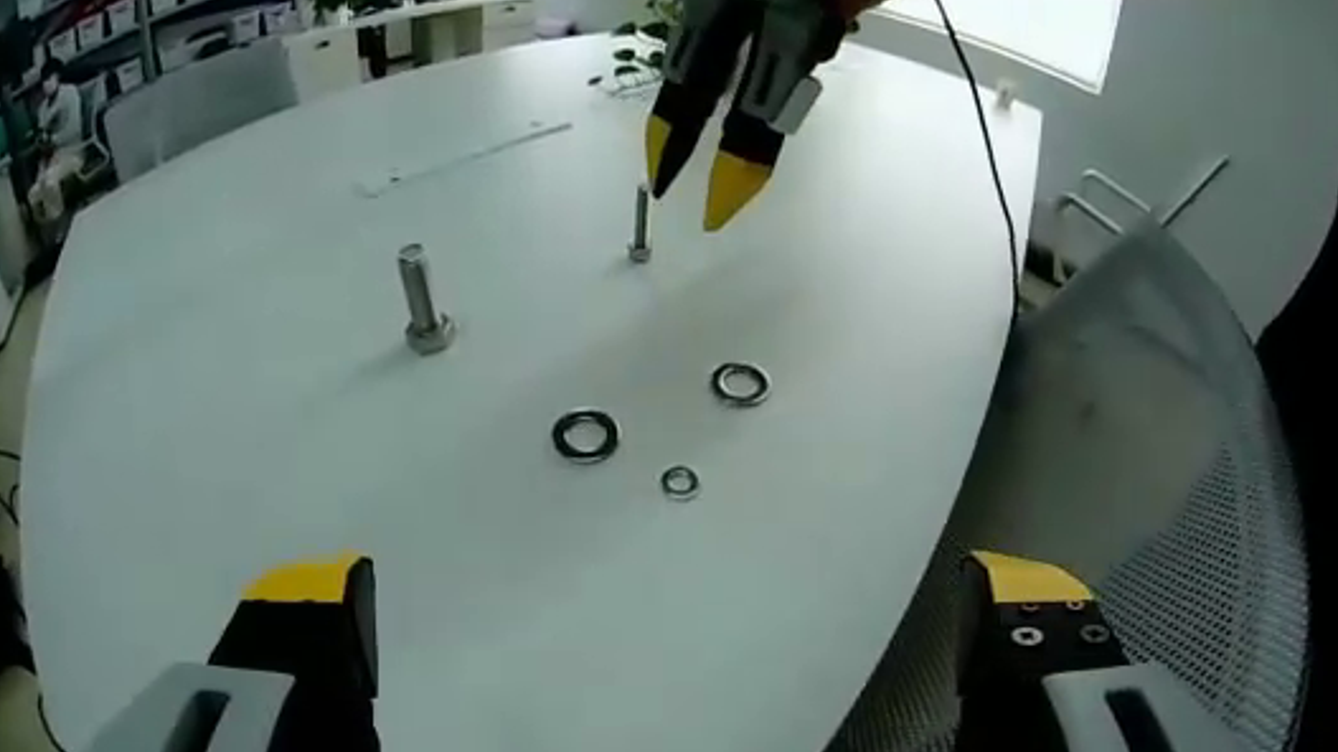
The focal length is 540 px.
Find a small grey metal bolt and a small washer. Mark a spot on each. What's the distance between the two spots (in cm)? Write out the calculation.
Small grey metal bolt: pixel (427, 326), depth ≈ 31.0 cm
Small washer: pixel (575, 420), depth ≈ 28.1 cm
Gap in the image plane ≈ 10.9 cm
Depth gap = 31.0 - 28.1 = 2.9 cm
Total distance = √(gap in the image plane² + depth gap²) = √(10.9² + 2.9²) = 11.3 cm
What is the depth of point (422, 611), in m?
0.191
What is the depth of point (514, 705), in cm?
16.5
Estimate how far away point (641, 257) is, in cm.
40.7
